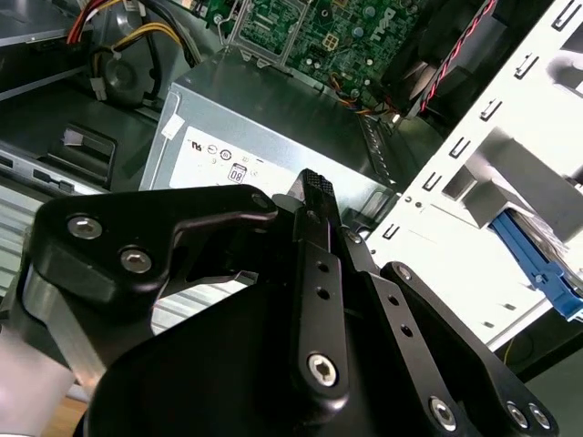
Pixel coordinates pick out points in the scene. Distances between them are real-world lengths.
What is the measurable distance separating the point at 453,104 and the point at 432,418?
0.536 ft

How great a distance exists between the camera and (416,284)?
4.51 inches

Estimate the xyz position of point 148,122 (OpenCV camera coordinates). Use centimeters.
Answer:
(-13.6, -9.0, 34.3)

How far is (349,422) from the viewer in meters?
0.065

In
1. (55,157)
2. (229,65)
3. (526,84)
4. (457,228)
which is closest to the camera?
(526,84)

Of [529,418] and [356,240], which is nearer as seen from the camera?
[529,418]

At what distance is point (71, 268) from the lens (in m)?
0.066

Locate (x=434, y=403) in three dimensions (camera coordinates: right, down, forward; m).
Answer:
(0.026, 0.034, 0.065)

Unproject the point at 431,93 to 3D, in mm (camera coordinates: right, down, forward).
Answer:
(69, -61, 176)

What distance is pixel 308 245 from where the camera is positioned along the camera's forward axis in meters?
0.100

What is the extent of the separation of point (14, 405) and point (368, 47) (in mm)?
475

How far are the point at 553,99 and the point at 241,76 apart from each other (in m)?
0.283

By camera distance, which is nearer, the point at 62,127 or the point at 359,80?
the point at 62,127

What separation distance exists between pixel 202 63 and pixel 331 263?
19.0 centimetres

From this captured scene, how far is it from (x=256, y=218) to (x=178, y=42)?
0.241 metres

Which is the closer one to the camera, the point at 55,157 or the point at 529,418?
the point at 529,418

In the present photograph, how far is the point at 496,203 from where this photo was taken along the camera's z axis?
350 millimetres

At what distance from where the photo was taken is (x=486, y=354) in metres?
0.093

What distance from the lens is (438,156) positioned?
0.184 meters

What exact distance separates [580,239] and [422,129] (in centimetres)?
12.9

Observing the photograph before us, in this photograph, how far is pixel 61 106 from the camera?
0.296 metres

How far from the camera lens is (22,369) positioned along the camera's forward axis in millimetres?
356

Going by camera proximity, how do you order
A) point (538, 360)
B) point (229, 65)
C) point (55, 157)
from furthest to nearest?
point (538, 360) → point (229, 65) → point (55, 157)
